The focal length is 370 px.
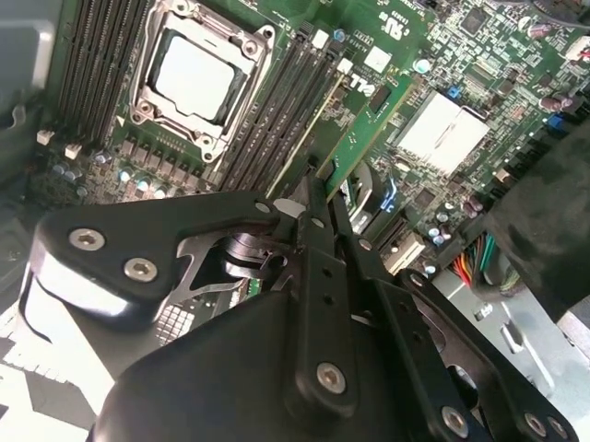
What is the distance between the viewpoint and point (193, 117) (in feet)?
0.816

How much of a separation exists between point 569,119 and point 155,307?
0.266 metres

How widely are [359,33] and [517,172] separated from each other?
14.4 centimetres

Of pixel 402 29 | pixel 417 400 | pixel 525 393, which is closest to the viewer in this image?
pixel 417 400

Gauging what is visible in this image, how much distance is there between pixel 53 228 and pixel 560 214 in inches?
9.03

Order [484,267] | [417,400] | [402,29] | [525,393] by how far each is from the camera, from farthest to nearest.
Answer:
[484,267] → [402,29] → [525,393] → [417,400]

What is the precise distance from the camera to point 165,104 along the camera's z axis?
0.245 meters

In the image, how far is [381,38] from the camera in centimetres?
22.2

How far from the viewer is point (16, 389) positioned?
0.195 m

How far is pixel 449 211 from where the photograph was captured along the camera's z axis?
27.8 centimetres

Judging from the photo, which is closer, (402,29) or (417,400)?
(417,400)

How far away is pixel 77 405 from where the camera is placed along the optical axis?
202 mm

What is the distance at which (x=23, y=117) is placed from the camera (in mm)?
247

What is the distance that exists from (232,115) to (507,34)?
178 millimetres

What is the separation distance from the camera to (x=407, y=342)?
0.271 feet

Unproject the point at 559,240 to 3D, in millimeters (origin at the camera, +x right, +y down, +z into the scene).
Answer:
(139, 12, 190)

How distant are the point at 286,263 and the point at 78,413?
172 millimetres

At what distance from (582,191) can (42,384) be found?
0.311m

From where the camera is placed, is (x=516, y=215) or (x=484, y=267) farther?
(x=484, y=267)

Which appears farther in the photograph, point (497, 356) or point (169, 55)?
point (169, 55)

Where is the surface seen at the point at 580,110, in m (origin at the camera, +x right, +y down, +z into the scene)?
(0.178, -0.067, 0.225)

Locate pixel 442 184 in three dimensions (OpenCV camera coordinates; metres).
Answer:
(0.110, -0.025, 0.267)

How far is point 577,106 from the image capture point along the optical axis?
0.223m
